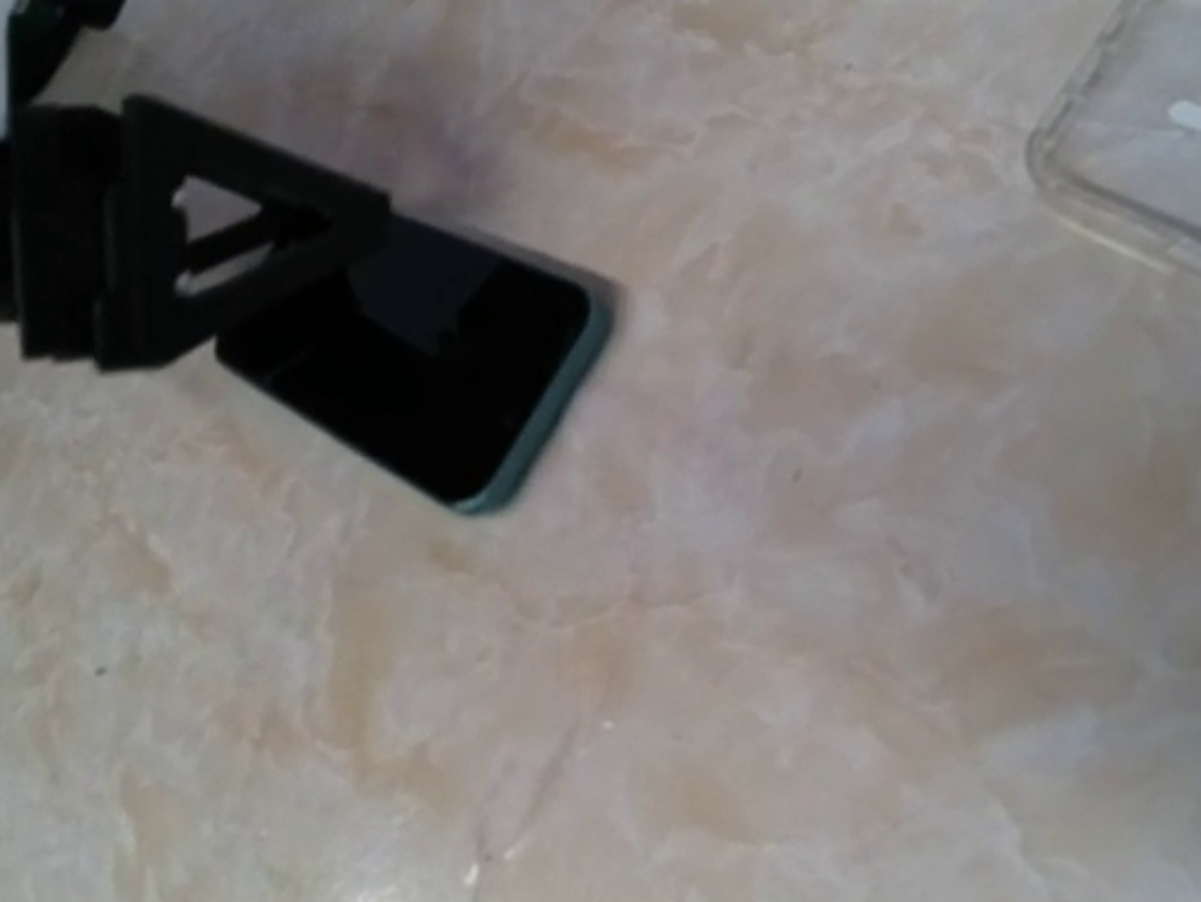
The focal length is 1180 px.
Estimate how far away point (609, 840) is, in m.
0.264
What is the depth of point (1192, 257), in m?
0.247
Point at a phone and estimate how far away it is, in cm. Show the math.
Pixel: (441, 358)
Edge pixels: (351, 444), (474, 235)
Span in pixels = sqrt((474 - 351)^2 + (444 - 235)^2) = 243 px
Actual span ≈ 7.2 cm
Depth = focal length * actual span / span in pixels = 1180 * 7.2 / 243 = 35.0 cm
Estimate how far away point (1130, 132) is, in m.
0.266
